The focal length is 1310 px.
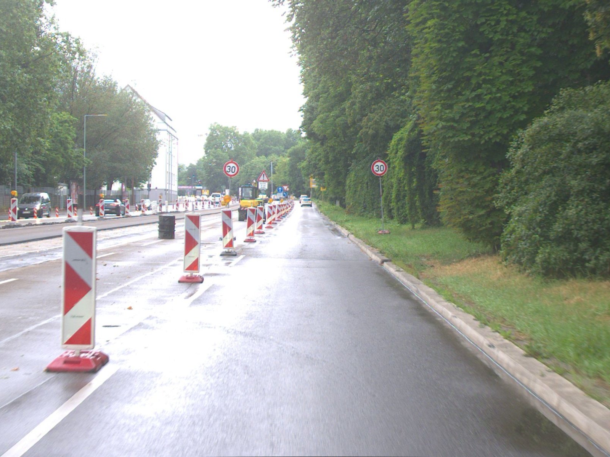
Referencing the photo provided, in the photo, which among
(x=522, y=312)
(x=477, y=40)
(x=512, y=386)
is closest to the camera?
(x=512, y=386)

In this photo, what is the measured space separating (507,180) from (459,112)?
1663 mm

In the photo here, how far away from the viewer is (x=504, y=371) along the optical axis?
1129 cm

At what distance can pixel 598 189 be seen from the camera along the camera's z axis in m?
19.9

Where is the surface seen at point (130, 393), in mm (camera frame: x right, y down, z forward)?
(-1272, 1198, 9511)

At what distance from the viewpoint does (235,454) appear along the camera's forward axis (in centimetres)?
745

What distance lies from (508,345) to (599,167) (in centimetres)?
821

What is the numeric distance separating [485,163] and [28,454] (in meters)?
19.6

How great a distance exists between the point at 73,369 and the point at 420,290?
1113 centimetres

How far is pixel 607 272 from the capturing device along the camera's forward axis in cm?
1969

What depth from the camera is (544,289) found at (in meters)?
18.8

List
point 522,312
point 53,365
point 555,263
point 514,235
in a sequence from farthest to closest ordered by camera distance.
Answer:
point 514,235
point 555,263
point 522,312
point 53,365

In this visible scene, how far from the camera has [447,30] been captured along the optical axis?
25460 millimetres

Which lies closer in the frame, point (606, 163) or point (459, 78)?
point (606, 163)

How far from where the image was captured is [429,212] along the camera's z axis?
172ft

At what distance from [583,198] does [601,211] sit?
35cm

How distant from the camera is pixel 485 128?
25.4m

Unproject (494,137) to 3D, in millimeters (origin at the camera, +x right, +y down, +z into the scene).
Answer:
(3678, -1751, 25323)

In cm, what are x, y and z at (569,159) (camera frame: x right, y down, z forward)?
(424, -110, 2094)

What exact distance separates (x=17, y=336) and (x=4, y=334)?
14 centimetres

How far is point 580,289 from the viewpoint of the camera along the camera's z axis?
18.3 meters

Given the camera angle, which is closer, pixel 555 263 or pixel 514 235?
pixel 555 263

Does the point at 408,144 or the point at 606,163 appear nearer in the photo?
the point at 606,163
